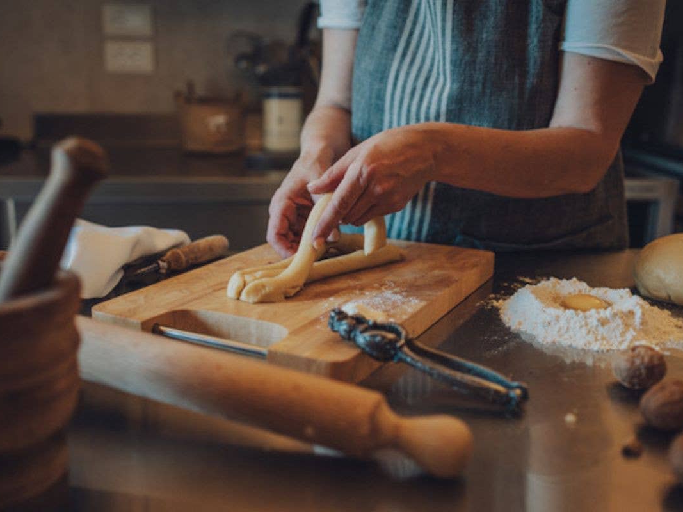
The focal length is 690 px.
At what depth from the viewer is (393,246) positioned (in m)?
1.19

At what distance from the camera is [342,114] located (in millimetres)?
1584

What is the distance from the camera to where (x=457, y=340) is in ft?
2.89

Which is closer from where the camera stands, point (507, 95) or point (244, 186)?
point (507, 95)

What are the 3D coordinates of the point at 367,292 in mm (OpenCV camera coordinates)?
(37, 54, 1015)

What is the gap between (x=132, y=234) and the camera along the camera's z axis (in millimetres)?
1118

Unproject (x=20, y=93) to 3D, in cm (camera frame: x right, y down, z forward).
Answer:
(-131, -66, 280)

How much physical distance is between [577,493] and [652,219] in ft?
6.12

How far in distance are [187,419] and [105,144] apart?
242 cm

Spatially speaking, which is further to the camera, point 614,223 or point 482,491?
point 614,223

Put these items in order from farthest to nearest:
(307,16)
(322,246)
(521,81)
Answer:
1. (307,16)
2. (521,81)
3. (322,246)

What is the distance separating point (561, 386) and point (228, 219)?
157 cm

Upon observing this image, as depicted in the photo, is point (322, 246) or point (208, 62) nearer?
point (322, 246)

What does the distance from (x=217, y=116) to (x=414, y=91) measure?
136 cm

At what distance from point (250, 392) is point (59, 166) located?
227 mm

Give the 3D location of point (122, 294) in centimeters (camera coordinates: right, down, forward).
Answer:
(-33, 6, 104)

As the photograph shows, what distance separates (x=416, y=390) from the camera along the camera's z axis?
0.71 meters

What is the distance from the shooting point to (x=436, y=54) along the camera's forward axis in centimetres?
136

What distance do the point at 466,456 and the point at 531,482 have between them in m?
0.06

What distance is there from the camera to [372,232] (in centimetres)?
110

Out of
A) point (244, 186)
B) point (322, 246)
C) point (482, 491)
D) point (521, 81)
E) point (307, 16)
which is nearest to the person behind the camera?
point (482, 491)

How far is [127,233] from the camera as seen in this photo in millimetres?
1126

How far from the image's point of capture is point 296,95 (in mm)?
2573
